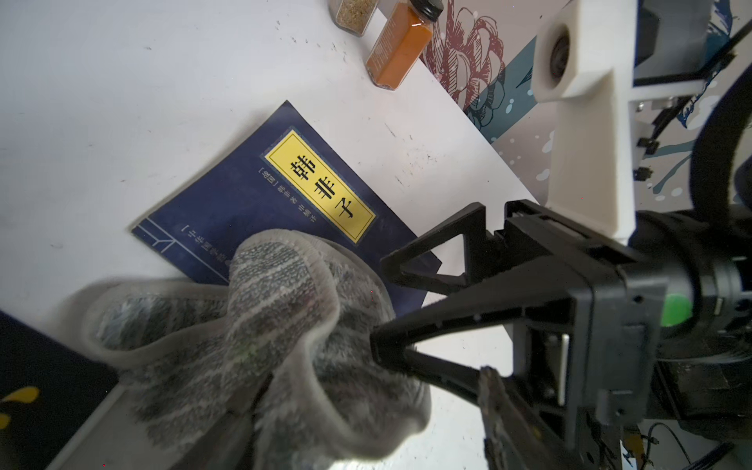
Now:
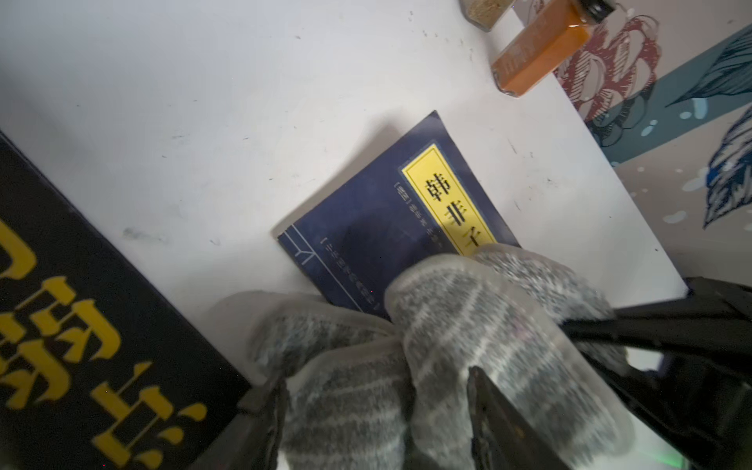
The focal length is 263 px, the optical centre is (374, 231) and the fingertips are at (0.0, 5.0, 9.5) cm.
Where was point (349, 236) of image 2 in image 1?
[213, 221]
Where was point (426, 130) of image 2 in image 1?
[282, 118]
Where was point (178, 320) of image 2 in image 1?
[14, 325]
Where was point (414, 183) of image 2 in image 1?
[279, 166]
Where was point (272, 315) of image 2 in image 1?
[108, 300]
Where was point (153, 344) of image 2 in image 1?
out of view
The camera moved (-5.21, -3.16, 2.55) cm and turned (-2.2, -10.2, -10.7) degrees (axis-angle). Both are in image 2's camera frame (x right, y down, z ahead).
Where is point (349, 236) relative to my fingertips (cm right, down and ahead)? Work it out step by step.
In image 1: (213, 221)
Lens distortion: small
Without the rotation = (213, 221) rotated by (2.2, 10.2, 10.7) degrees = (276, 189)
Disparity in x = 276 - 349 = -73 px
Pixels from centre = 276 - 374 = -98 px
Depth = (focal length · move right - pixels from centre · move ahead) / disparity = (263 · (-5.21) - (-98) · 2.55) / (-73) = (-1370.23 - (-249.9)) / (-73) = -1120.33 / (-73) = 15.3 cm
Right of the camera = (x - centre x) · depth / focal length = (349 - 374) · 15.3 / 263 = -1.5 cm
Down from the camera = (y - centre y) · depth / focal length = (236 - 231) · 15.3 / 263 = 0.3 cm
Offset = (right, down, depth) - fingertips = (-1.5, 0.3, 15.3) - (0.0, 5.0, 9.5) = (-1.5, -4.7, 5.8) cm
Would the fingertips close on that exact spot? no
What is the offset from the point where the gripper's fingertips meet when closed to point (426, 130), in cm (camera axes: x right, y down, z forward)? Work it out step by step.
In image 1: (282, 118)
Lens distortion: small
Without the rotation = (282, 118) rotated by (2.2, 10.2, 10.7) degrees = (353, 100)
Disparity in x = 353 - 426 = -73 px
Pixels from centre = 353 - 374 = -21 px
Depth = (focal length · move right - pixels from centre · move ahead) / disparity = (263 · (-5.21) - (-21) · 2.55) / (-73) = (-1370.23 - (-53.55)) / (-73) = -1316.68 / (-73) = 18.0 cm
Right of the camera ≈ 3.6 cm
Down from the camera ≈ -6.5 cm
Offset = (right, down, depth) - fingertips = (3.6, -6.5, 18.0) - (0.0, 5.0, 9.5) = (3.6, -11.5, 8.5) cm
Would the fingertips close on that exact spot? no
